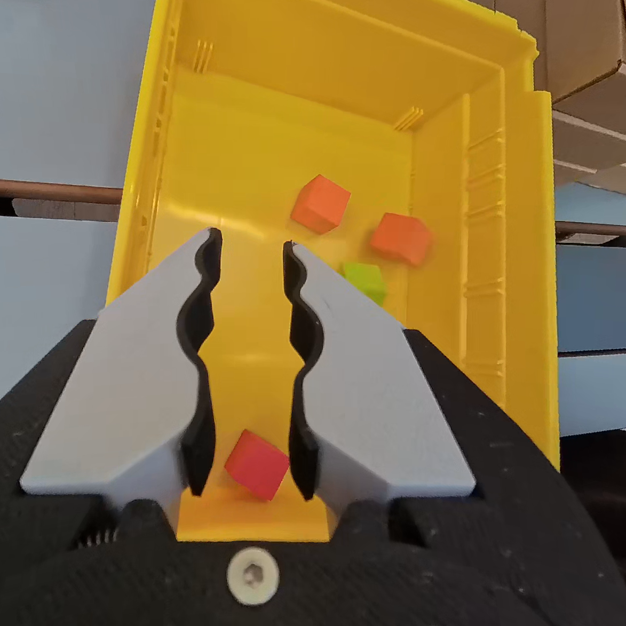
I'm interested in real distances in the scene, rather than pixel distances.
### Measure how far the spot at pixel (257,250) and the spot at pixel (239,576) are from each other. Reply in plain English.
approx 0.238 m

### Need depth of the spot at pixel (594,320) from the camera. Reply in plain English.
I'd say 0.410 m.

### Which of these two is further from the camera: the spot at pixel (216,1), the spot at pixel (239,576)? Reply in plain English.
The spot at pixel (216,1), I'd say.

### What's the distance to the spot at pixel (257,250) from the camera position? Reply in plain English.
It's 0.276 m away.

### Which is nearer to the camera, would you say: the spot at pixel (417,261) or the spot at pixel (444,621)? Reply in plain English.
The spot at pixel (444,621) is nearer.

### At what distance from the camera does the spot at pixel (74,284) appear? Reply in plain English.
Depth: 0.229 m.

